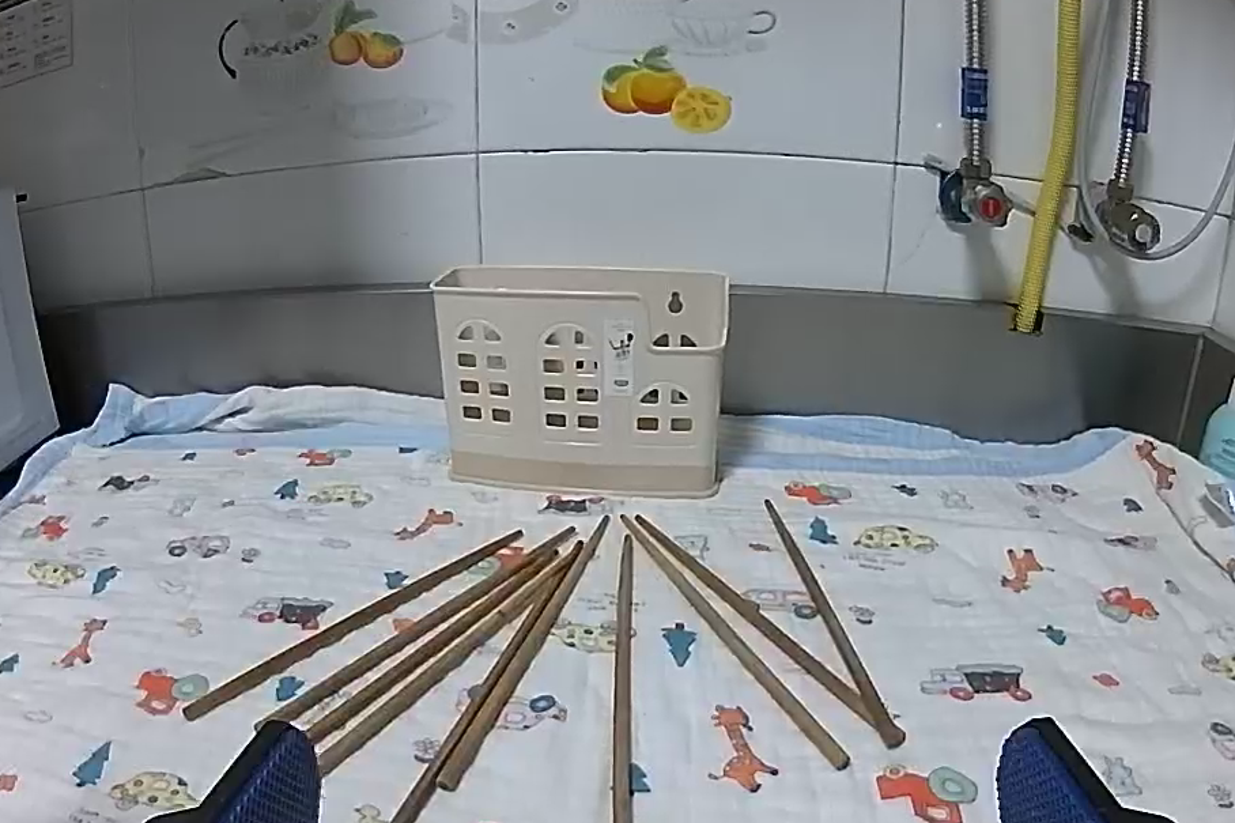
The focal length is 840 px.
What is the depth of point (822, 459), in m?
0.634
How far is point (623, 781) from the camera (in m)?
0.341
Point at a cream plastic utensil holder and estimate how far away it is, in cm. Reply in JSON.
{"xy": [581, 381], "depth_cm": 54.3}
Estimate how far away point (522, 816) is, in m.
0.326
